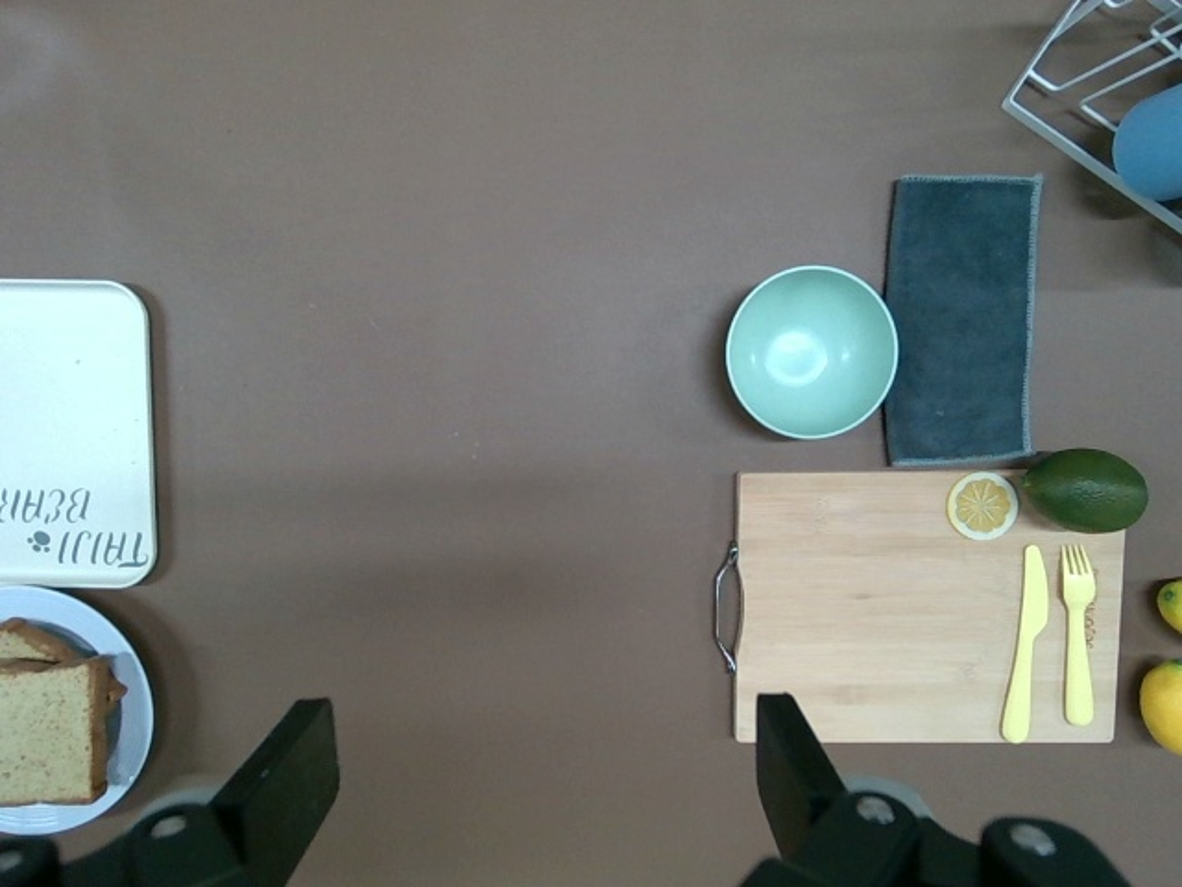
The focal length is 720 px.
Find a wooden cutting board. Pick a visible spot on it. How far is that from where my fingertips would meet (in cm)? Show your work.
Where the fingertips would meet: at (548, 706), depth ≈ 16.4 cm
Wooden cutting board: at (880, 618), depth ≈ 60.8 cm
Forward = object depth - fingertip depth = 60.8 - 16.4 = 44.4 cm
Right of the fingertips ≈ 25.4 cm
Down from the fingertips ≈ 8.7 cm
Distance = √(forward² + right² + down²) = √(44.4² + 25.4² + 8.7²) = 51.9 cm
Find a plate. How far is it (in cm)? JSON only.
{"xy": [56, 610], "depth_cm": 60.1}
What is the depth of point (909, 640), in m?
0.609
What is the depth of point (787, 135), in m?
0.590
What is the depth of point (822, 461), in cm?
61.0
